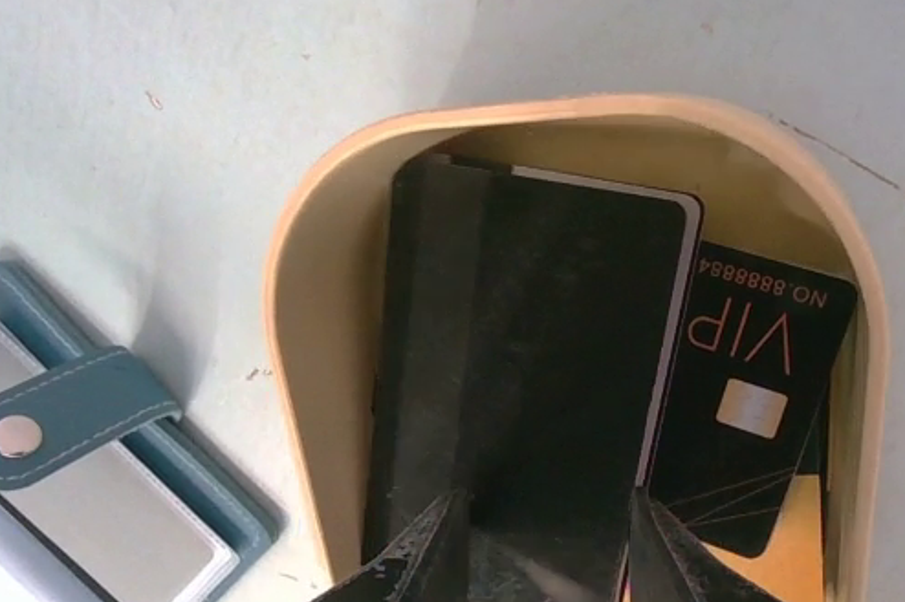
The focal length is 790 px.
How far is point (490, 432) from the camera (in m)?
0.152
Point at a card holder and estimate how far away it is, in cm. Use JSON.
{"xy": [59, 531], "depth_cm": 23.1}
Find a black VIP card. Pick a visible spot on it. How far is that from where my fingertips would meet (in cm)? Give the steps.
Where the fingertips would meet: pixel (546, 511), depth ≈ 14.9 cm
Black VIP card: pixel (772, 311), depth ≈ 13.8 cm
Ahead = object depth − fingertip depth = 13.8 − 14.9 = -1.1 cm
Right of the fingertips ≈ 4.0 cm
Down from the fingertips ≈ -3.6 cm
Straight-line distance = √(ahead² + right² + down²) = √((-1.1)² + 4.0² + (-3.6)²) = 5.5 cm
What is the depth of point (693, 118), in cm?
10.9
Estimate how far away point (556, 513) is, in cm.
15.4
